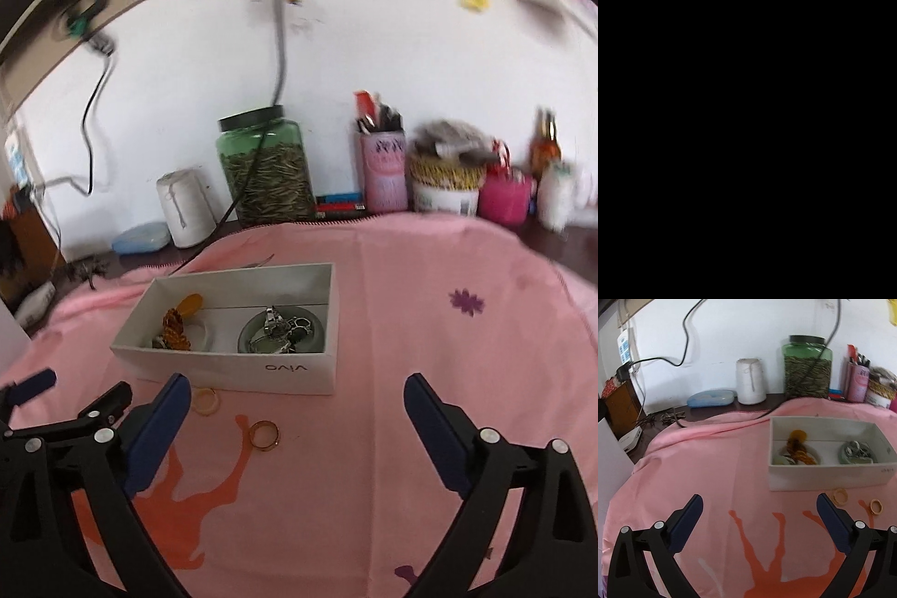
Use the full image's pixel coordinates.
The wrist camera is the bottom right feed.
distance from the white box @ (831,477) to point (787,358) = 27.7 cm
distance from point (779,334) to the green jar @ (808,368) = 13.1 cm
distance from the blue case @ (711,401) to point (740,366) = 13.0 cm
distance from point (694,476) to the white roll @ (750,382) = 24.2 cm
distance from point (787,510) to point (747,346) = 38.0 cm
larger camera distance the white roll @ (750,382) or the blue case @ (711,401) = the blue case
